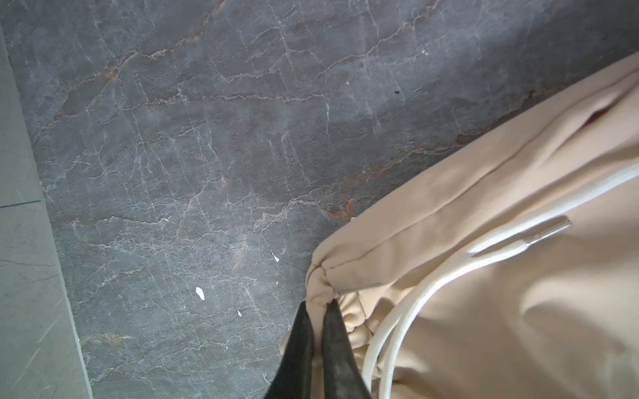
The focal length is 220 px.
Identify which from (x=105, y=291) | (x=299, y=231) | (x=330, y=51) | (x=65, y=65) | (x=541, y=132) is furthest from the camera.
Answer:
(x=105, y=291)

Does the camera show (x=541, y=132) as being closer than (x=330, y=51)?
Yes

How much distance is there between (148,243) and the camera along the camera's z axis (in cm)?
17.2

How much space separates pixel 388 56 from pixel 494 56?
4.7 cm

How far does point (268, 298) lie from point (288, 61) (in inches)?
5.57

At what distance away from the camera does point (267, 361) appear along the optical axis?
0.16 m

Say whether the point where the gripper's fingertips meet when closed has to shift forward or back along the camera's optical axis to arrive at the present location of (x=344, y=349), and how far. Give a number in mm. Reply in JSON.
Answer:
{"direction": "back", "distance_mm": 23}

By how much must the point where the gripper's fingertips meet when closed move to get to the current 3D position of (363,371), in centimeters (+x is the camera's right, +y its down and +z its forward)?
(2.4, 3.8, 2.3)

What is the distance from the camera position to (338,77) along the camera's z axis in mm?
121

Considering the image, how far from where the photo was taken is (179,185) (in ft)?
0.51

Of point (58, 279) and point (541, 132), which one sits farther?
point (58, 279)

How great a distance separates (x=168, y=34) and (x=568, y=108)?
211mm

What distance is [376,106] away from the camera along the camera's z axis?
118mm

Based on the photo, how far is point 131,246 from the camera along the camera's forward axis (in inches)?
6.97

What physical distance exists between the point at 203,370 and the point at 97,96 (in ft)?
0.69

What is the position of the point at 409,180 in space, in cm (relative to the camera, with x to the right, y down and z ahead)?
(4.9, -0.5, 12.1)

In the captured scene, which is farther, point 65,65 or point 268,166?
point 65,65

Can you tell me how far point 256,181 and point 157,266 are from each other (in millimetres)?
111

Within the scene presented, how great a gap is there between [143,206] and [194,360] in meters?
0.12

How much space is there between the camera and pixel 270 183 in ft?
0.46

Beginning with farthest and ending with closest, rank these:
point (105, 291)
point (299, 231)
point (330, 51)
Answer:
point (105, 291) > point (299, 231) > point (330, 51)

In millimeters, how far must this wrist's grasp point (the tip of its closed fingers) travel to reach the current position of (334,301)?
10

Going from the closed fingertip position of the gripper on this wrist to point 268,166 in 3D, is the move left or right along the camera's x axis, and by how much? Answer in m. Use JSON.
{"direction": "left", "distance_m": 0.031}

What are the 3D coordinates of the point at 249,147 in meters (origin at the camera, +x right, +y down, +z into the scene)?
(-0.043, -0.025, 0.139)

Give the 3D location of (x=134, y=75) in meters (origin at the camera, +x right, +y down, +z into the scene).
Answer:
(-0.124, -0.073, 0.150)

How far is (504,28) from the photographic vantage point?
0.10 metres

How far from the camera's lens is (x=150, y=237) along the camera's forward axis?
0.560ft
